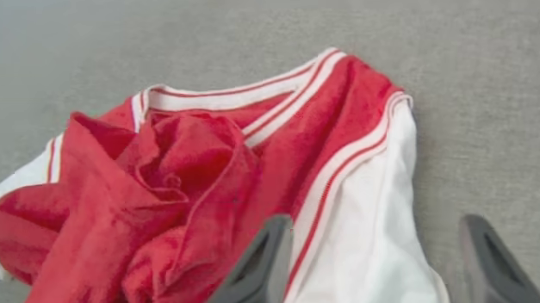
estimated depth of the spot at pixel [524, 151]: 18 cm
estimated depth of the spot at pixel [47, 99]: 44 cm
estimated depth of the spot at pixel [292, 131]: 24 cm
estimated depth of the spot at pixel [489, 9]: 25 cm
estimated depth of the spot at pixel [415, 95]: 24 cm
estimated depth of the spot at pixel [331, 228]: 21 cm
